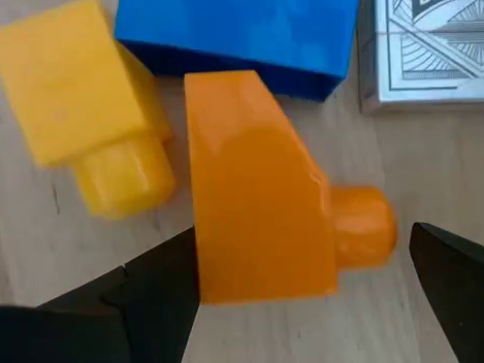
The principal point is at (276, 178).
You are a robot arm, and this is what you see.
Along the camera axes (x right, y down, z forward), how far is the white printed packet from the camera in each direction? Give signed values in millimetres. (61, -43, 104)
